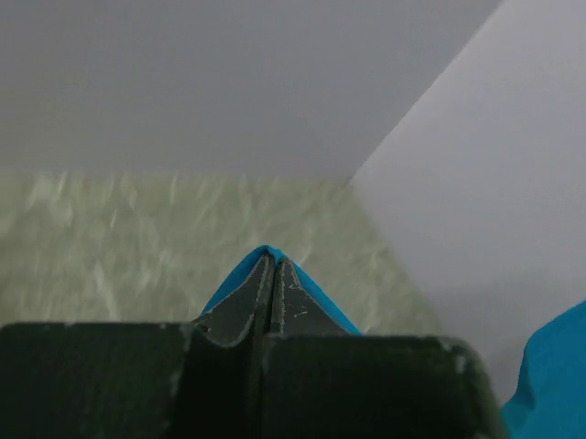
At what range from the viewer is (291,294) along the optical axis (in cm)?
10.1

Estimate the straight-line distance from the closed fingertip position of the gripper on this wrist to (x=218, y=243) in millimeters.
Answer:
496

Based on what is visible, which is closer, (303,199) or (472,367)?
(472,367)

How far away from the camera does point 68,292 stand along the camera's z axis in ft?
1.496

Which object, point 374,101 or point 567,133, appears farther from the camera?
point 374,101

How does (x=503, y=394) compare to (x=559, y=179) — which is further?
(x=503, y=394)

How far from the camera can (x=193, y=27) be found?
46.6 centimetres

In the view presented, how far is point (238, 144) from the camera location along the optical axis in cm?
68.4

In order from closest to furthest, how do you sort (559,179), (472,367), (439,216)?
(472,367)
(559,179)
(439,216)

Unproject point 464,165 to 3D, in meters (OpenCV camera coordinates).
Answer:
(0.373, -0.123, 0.768)

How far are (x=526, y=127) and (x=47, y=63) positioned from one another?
30.82 inches

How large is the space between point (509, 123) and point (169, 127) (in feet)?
2.093

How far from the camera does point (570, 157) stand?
2.063ft

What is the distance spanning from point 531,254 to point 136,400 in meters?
0.808

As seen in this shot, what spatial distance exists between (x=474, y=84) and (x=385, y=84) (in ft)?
0.614

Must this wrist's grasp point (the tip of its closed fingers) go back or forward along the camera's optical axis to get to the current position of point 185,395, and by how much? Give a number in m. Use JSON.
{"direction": "back", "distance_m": 0.112}

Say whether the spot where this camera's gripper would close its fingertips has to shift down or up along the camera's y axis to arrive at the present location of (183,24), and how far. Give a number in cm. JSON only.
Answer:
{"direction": "up", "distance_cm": 27.2}

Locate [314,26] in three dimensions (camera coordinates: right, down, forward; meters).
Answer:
(0.035, -0.301, 0.549)

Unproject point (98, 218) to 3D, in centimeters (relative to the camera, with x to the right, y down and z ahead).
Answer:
(-29.4, -0.6, 54.2)

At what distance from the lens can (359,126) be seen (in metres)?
0.820

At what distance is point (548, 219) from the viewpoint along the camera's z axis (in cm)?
65.9

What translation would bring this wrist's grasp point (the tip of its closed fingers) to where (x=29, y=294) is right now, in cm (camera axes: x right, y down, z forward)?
(-31.4, 7.1, 28.3)

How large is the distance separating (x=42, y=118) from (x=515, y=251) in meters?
0.832

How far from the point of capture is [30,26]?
0.385m

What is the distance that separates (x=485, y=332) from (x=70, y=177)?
841 millimetres

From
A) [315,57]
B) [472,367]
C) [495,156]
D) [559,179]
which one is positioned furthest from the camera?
[495,156]

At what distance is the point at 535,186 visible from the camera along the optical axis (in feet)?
2.203
